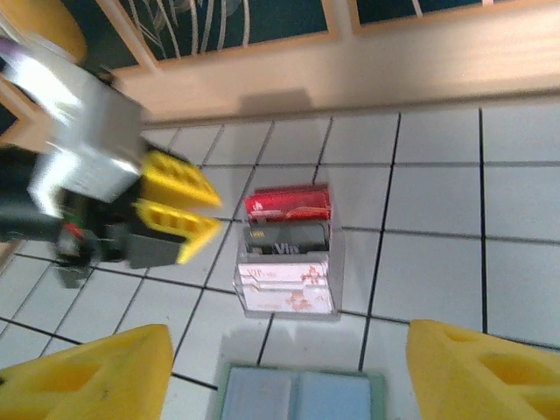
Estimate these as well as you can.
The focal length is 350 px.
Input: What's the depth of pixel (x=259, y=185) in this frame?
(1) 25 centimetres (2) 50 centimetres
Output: 2
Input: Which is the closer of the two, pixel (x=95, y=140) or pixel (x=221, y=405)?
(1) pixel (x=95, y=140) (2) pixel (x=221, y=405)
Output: 1
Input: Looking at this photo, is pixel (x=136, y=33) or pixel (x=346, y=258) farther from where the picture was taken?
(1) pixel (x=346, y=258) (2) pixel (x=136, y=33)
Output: 2
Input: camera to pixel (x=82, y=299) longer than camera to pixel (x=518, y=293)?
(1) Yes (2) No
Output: 1
